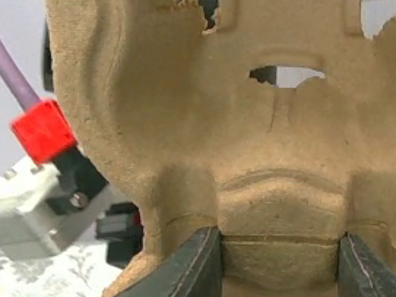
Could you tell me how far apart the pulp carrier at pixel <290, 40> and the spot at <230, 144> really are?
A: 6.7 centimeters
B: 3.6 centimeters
B
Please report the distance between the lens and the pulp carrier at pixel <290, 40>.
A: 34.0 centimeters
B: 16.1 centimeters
B
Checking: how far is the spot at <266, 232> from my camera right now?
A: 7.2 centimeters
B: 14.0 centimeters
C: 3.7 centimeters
B
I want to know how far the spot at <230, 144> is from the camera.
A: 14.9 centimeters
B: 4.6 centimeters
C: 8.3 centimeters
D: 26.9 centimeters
A
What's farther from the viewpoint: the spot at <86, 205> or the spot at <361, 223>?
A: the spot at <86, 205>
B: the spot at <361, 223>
A
